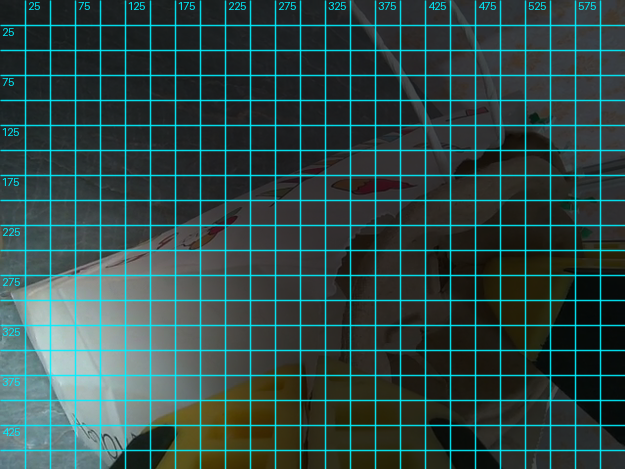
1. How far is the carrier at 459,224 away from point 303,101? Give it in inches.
around 16.2 inches
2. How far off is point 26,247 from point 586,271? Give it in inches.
around 12.8 inches
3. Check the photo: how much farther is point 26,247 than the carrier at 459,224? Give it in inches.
around 6.3 inches
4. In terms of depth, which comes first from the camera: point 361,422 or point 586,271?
point 361,422
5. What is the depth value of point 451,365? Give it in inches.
around 6.6 inches
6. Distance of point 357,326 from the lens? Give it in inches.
around 3.5 inches
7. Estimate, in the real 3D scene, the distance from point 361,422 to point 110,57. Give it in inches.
around 14.4 inches
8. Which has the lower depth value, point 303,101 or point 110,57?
point 110,57
